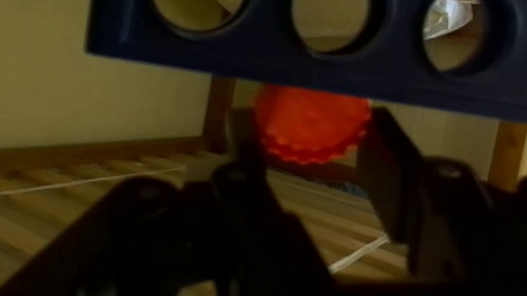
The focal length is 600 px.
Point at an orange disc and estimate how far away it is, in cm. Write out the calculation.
Position in the image: (311, 122)
Opposite edges: (256, 119), (363, 136)
Size in pixels = √((363 - 256)² + (136 - 119)²) = 108 px
Real size ≈ 2.9 cm
Depth = focal length × real size / size in pixels = 600 × 2.9 / 108 = 16.1 cm
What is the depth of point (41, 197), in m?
1.289
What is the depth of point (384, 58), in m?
0.152
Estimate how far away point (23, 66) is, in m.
1.544
